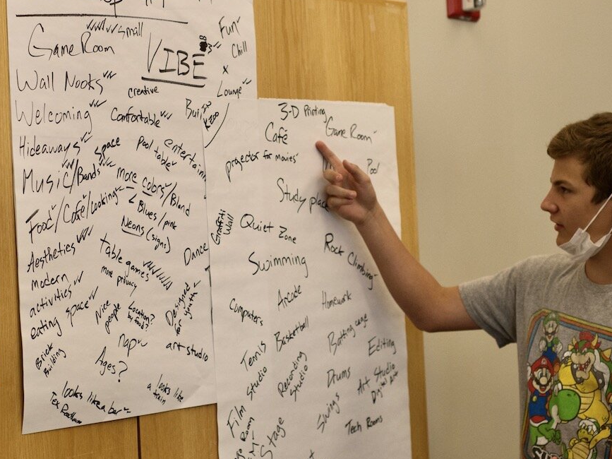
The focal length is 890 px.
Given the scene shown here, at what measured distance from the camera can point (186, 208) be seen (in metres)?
1.94

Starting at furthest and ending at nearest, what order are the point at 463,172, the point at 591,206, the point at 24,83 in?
the point at 463,172
the point at 591,206
the point at 24,83

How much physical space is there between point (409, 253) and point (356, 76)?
0.48 m

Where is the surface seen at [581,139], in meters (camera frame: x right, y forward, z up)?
(0.64, 2.12, 0.21)

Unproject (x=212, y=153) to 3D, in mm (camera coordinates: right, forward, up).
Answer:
(-209, 1989, 170)

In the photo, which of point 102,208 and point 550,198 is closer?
point 102,208

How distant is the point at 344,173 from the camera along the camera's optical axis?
7.36ft

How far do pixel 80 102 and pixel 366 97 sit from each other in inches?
33.1

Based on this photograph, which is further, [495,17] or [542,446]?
[495,17]

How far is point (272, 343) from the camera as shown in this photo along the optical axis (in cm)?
210

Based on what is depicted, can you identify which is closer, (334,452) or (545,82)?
(334,452)

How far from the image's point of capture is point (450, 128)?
2765 millimetres

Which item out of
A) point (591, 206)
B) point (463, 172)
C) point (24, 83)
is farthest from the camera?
point (463, 172)

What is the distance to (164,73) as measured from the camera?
6.22 feet

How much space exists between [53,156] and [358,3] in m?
0.98

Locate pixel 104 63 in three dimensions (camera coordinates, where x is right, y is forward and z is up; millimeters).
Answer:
(-410, 1791, 338)

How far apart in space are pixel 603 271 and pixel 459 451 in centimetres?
92

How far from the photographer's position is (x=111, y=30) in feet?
5.91

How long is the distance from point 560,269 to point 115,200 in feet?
3.55

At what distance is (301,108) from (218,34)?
11.5 inches

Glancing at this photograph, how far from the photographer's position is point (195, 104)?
6.42 feet

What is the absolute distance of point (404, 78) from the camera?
244 centimetres

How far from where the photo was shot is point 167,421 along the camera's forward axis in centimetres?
191
